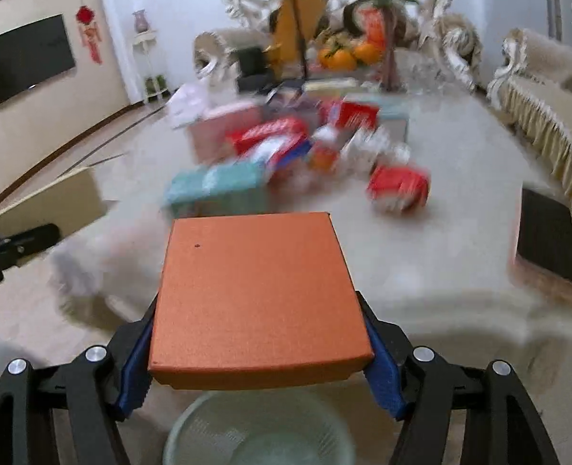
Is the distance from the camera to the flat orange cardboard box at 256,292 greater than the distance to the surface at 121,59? nope
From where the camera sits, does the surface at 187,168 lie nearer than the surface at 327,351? nope
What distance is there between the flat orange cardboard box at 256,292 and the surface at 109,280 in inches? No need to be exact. approximately 8 inches
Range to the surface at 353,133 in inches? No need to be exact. approximately 13 inches
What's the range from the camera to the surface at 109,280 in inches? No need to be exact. approximately 9 inches
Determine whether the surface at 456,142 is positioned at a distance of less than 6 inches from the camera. nope
